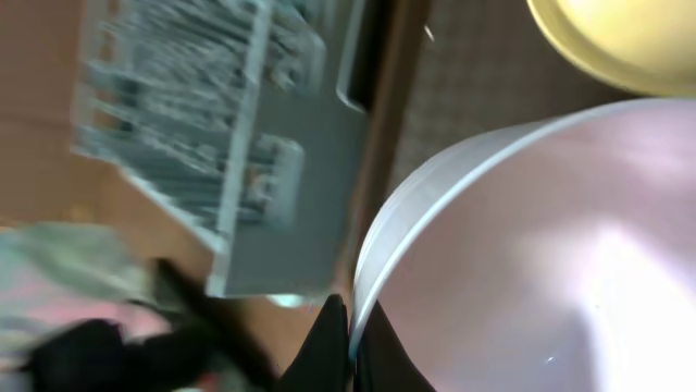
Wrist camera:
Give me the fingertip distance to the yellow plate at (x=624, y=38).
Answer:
Looks like 181 mm.
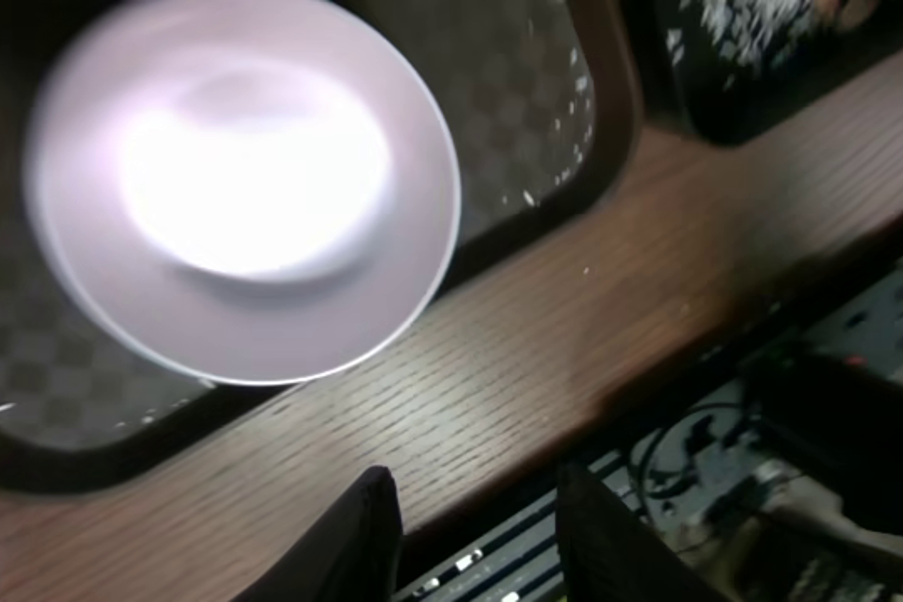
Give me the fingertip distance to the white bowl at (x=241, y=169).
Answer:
Looks like 147 mm.
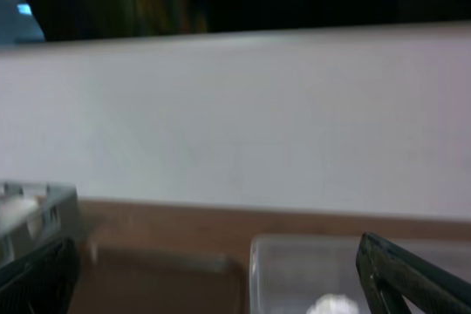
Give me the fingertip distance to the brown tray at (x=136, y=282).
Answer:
Looks like 371 mm.
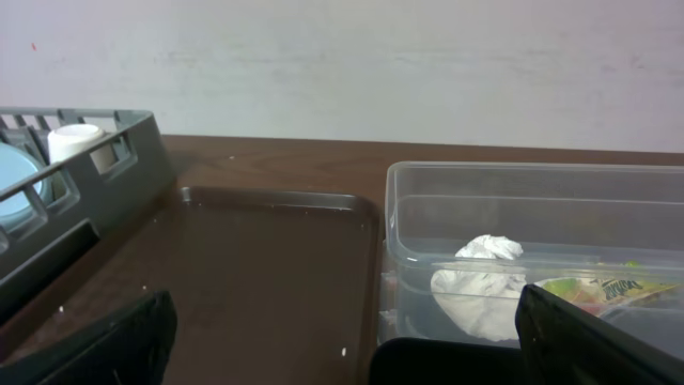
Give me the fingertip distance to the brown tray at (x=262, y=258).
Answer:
Looks like 276 mm.
